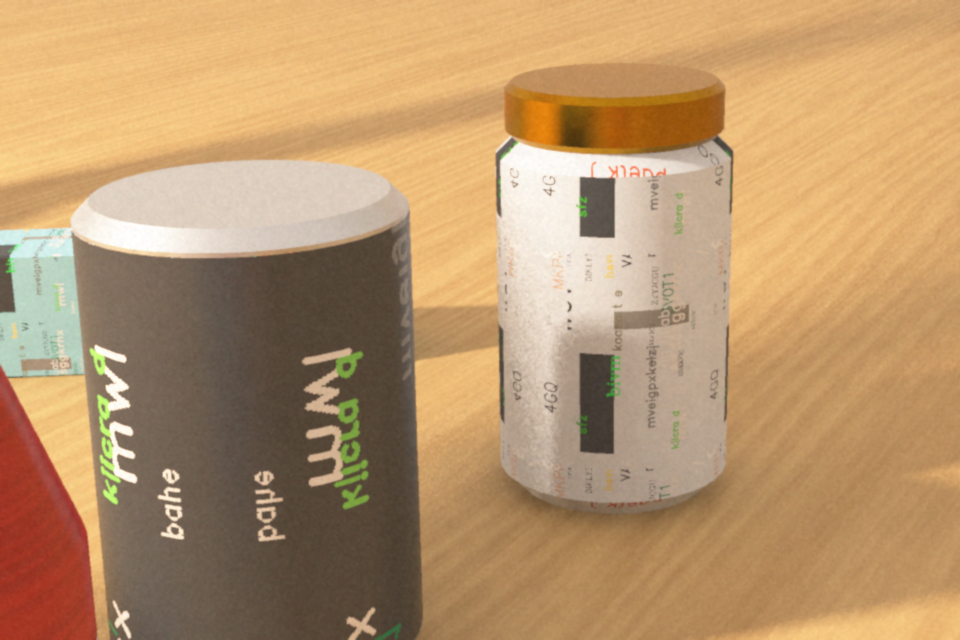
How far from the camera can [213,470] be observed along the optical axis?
1.156 feet

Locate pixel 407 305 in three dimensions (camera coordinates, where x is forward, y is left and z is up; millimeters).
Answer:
(372, 16, 3)

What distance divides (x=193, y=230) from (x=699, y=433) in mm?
180

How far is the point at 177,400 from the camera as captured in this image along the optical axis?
34.9cm

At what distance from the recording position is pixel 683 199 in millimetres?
442

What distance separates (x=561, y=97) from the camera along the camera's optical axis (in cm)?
43.9

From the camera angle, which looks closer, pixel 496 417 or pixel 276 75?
pixel 496 417

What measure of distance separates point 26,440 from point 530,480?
0.277m

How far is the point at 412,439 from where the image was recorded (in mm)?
382

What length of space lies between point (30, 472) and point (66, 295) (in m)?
0.388

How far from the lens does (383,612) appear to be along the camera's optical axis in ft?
1.240

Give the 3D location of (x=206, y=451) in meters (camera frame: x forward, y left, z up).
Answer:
(0.351, 0.057, -0.027)

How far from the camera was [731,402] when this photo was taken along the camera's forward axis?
1.818 feet

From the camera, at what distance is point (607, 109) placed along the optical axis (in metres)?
0.434

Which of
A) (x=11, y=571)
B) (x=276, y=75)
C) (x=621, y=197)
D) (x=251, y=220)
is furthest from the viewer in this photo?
(x=276, y=75)

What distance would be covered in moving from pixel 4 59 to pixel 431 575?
980mm

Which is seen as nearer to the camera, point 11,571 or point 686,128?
point 11,571
